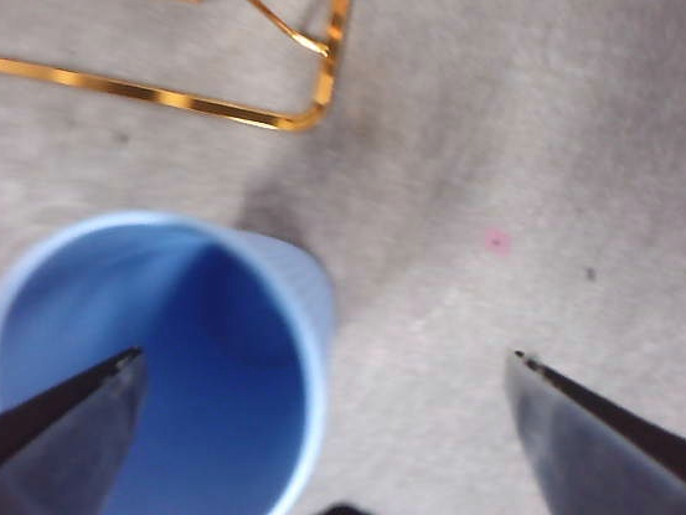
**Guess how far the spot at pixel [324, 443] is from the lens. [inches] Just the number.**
9.3

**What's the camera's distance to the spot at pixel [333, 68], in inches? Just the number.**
8.6

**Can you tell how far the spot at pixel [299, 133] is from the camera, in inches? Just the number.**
8.8

